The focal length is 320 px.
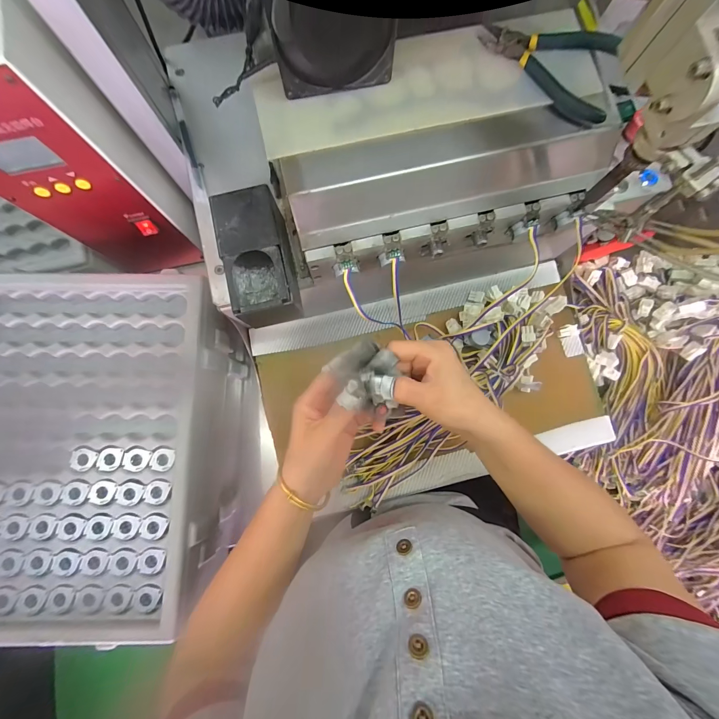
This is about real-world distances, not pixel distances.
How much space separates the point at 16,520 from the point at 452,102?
608mm

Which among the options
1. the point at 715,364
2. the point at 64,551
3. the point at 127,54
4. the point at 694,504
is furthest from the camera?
the point at 694,504

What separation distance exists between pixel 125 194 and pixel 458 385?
0.395 meters

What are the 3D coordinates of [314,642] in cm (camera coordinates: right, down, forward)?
(-2.9, 18.2, 20.5)

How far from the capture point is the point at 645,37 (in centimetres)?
18.8

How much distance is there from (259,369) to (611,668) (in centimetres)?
40.7

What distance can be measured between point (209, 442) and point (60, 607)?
211 millimetres

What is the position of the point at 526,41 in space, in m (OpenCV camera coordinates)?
(0.144, -0.274, 0.274)

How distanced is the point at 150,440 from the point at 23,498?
0.470 ft

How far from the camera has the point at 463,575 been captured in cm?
21.7

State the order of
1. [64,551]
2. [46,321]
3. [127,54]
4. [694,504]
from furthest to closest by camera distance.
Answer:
[694,504] > [46,321] > [64,551] > [127,54]

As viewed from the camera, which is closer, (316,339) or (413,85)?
(413,85)

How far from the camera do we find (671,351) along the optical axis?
0.467 m

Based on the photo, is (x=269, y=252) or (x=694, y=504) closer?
(x=269, y=252)

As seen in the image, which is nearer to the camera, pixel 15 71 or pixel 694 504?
pixel 15 71

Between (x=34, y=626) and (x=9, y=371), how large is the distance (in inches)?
10.85

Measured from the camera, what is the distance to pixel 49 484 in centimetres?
35.2

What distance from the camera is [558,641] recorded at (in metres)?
0.180

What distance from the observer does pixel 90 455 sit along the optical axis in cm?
35.7

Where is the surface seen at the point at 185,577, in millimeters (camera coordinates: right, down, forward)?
(-186, 233, 340)

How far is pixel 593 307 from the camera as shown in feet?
1.535

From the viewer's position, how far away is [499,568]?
220 millimetres

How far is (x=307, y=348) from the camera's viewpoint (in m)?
0.449
